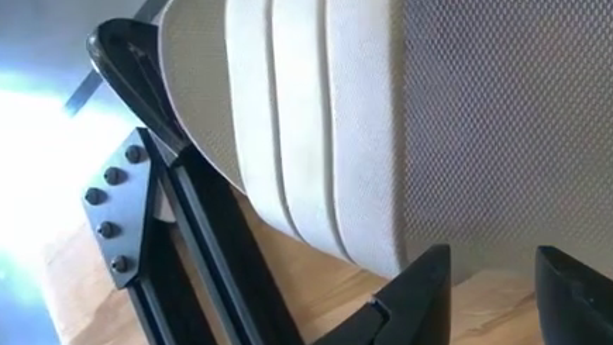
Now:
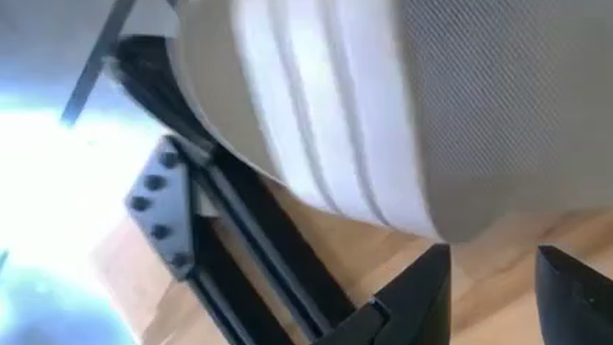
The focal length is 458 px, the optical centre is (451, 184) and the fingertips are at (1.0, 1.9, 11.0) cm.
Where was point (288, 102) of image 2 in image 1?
[266, 99]
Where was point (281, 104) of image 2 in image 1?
[257, 101]
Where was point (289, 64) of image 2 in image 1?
[270, 58]
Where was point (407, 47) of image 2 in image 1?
[402, 54]
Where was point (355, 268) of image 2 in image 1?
[313, 304]
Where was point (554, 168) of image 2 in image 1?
[547, 222]
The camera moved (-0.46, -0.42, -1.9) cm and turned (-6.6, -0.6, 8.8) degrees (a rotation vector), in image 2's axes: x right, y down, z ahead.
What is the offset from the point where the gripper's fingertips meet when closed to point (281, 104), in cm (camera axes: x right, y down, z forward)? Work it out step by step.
In image 1: (257, 101)
Lens distortion: small
Without the rotation = (257, 101) rotated by (6.6, 0.6, -8.8) degrees = (243, 77)
Shift in x = 243 - 281 = -38 px
Pixels from centre = 243 - 451 = -208 px
Depth = (focal length * move right - pixels from centre * move ahead) / shift = (458 * (-0.46) - (-208) * (-1.9)) / (-38) = (-210.68 - 395.2) / (-38) = -605.88 / (-38) = 15.9 cm
Right of the camera = (x - centre x) * depth / focal length = (281 - 451) * 15.9 / 458 = -5.9 cm
Down from the camera = (y - centre y) * depth / focal length = (104 - 184) * 15.9 / 458 = -2.8 cm
From the fingertips = (right, down, depth) - fingertips = (-5.9, -2.8, 15.9) - (1.0, 1.9, 11.0) = (-6.9, -4.7, 4.9) cm
If I closed now, would that point be between the fingertips? no
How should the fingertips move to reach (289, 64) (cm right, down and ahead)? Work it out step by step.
In image 1: (270, 58)
Lens distortion: small
Without the rotation = (270, 58) rotated by (6.6, 0.6, -8.8) degrees = (247, 30)
Shift in x = 247 - 289 = -42 px
Pixels from centre = 247 - 451 = -204 px
Depth = (focal length * move right - pixels from centre * move ahead) / shift = (458 * (-0.46) - (-204) * (-1.9)) / (-42) = (-210.68 - 387.6) / (-42) = -598.28 / (-42) = 14.2 cm
Right of the camera = (x - centre x) * depth / focal length = (289 - 451) * 14.2 / 458 = -5.0 cm
Down from the camera = (y - centre y) * depth / focal length = (64 - 184) * 14.2 / 458 = -3.7 cm
From the fingertips = (right, down, depth) - fingertips = (-5.0, -3.7, 14.2) - (1.0, 1.9, 11.0) = (-6.0, -5.6, 3.2) cm
If I closed now, would that point be between the fingertips? no
